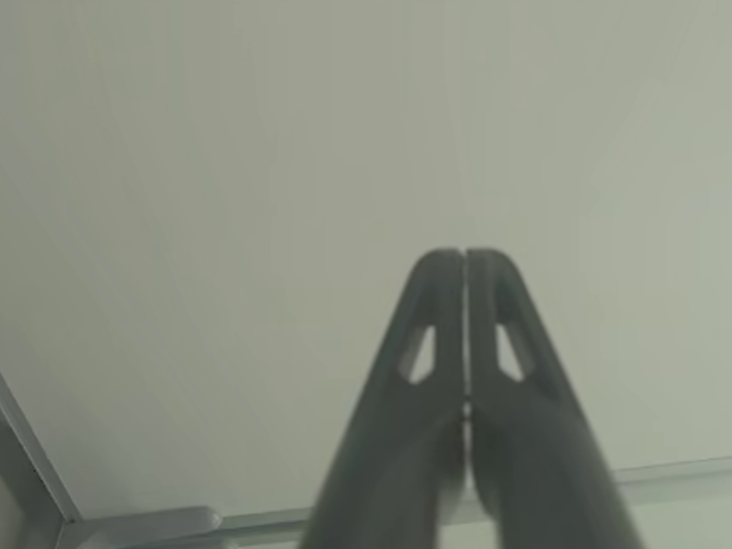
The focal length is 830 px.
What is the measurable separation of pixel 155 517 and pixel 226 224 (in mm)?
462

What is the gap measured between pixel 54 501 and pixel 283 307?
44.1cm

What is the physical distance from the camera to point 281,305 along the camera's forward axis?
820mm

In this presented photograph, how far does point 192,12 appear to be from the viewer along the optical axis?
2.018 ft

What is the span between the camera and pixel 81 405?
0.939m

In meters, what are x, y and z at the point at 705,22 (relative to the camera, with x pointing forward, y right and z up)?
(0.583, 0.258, 0.190)

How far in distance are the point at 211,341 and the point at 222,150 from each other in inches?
9.15

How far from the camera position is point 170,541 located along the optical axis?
1037mm

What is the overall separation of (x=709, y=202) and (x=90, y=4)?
53.3cm

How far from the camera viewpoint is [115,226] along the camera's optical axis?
76.5 centimetres

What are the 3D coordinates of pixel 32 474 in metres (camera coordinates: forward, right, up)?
(1.075, -0.394, -0.233)

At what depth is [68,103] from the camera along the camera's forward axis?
68.0 centimetres

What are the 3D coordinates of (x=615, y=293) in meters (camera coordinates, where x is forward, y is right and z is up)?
(0.778, 0.237, -0.020)

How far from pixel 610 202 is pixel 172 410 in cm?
51.7

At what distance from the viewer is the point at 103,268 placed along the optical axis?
80.1cm

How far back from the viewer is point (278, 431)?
3.116 feet

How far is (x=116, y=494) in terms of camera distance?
3.433 ft

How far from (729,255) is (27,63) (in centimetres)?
62.2

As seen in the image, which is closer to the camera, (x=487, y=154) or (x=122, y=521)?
(x=487, y=154)

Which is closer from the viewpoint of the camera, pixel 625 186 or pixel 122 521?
pixel 625 186
